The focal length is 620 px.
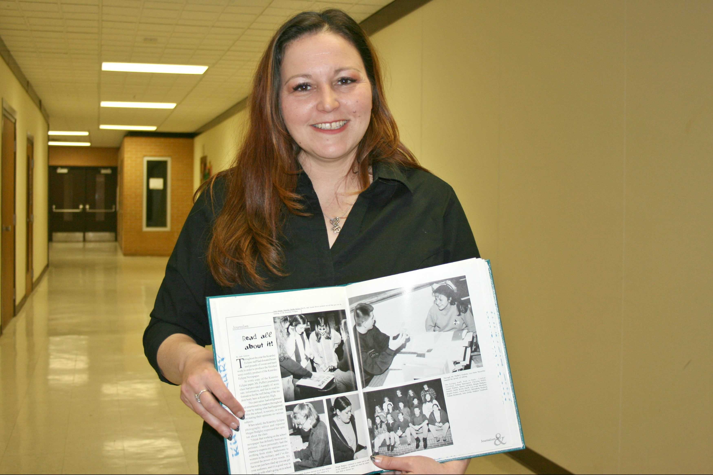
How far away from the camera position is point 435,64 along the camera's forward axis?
468cm

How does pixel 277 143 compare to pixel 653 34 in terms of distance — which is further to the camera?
pixel 653 34

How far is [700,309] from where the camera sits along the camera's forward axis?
245 cm

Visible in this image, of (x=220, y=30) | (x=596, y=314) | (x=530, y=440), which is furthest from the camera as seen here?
(x=220, y=30)

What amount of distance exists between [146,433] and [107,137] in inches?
632

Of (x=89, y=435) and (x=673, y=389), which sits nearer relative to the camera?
(x=673, y=389)

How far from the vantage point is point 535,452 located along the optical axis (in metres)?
3.63

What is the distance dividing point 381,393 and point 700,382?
1.94 m

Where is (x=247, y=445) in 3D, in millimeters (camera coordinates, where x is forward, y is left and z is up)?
(972, 170, -324)

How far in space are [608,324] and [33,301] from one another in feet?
27.5

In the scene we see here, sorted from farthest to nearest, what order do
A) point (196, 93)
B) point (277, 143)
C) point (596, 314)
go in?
1. point (196, 93)
2. point (596, 314)
3. point (277, 143)

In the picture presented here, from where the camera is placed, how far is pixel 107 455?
12.2 feet

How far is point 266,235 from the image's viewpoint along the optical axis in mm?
1216

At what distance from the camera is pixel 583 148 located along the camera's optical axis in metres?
3.10

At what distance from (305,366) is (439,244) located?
15.2 inches

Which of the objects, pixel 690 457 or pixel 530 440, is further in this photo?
pixel 530 440

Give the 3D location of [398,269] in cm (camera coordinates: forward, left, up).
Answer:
(123, -8, -6)

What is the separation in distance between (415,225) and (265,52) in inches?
19.8

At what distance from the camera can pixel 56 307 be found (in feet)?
27.9

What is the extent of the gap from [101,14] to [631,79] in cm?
485

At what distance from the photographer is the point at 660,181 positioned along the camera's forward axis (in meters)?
2.63

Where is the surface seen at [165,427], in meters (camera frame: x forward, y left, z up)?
(4.24, 1.30, -1.29)

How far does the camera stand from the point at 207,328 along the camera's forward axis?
1.25 meters
